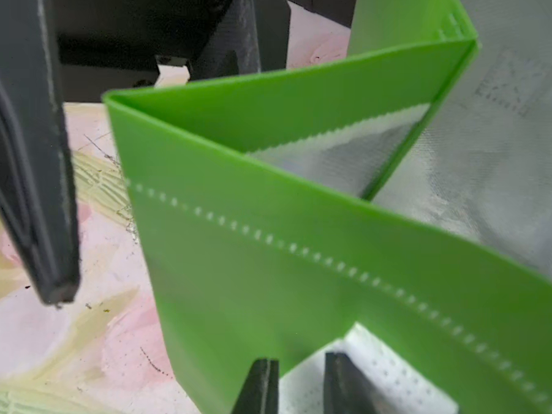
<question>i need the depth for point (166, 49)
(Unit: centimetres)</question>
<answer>15.2</answer>
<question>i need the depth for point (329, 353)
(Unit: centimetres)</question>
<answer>8.8</answer>
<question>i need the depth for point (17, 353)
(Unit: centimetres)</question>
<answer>31.3</answer>
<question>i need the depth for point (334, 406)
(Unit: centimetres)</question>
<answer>8.6</answer>
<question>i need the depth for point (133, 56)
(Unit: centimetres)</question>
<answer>15.0</answer>
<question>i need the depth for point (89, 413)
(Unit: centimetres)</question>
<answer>29.4</answer>
